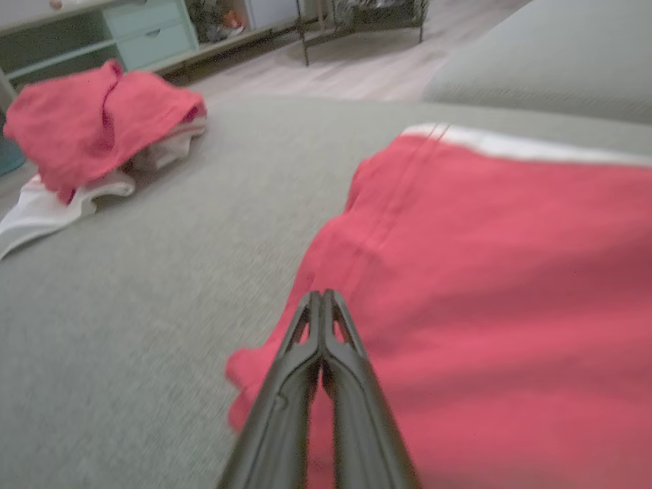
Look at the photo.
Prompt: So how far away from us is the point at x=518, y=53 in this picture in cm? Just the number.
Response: 46.7

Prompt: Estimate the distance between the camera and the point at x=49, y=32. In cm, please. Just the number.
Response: 151.8

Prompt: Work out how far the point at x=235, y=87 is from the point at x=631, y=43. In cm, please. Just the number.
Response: 169.5

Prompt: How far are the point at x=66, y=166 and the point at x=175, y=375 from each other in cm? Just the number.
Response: 19.6

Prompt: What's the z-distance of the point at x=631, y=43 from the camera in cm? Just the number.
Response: 43.0

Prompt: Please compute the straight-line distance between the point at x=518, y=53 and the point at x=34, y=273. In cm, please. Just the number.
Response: 59.8

